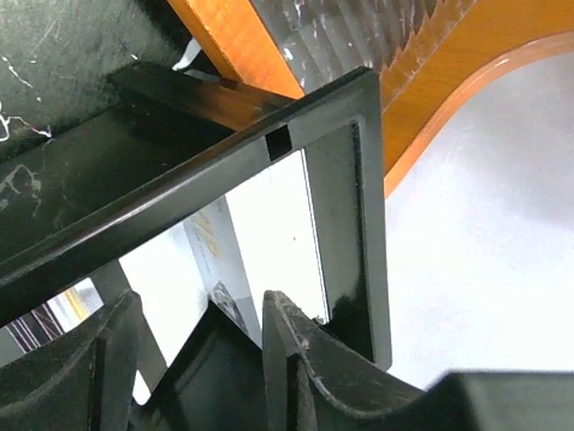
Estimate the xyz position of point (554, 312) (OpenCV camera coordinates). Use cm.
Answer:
(13.2, 4.9, 27.3)

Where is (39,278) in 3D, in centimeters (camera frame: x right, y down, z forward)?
(-4.8, 1.2, 9.5)

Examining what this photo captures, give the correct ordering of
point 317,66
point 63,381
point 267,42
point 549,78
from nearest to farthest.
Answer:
1. point 63,381
2. point 267,42
3. point 317,66
4. point 549,78

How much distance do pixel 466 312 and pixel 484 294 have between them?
1.4 cm

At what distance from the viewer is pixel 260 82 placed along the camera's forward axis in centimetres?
18.1

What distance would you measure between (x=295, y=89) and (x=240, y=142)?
0.087 meters

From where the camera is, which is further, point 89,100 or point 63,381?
point 89,100

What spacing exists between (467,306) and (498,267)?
1.08 inches

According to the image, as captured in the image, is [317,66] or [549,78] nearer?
[317,66]

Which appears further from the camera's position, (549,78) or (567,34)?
(549,78)

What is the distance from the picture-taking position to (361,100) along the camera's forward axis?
0.446 ft

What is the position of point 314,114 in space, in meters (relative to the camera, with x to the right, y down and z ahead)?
(0.006, -0.024, 0.128)

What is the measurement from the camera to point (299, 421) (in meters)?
0.079

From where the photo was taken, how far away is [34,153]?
154 mm

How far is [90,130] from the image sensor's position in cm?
16.0

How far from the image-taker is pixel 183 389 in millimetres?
195

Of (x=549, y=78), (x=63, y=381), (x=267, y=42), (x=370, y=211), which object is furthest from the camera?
(x=549, y=78)

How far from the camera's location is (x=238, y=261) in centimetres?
16.5

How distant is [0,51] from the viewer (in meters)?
0.142

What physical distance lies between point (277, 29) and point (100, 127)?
8.1cm

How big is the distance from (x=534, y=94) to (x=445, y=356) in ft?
0.493

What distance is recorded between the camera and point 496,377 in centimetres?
3.5

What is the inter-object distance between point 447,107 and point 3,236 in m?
0.184
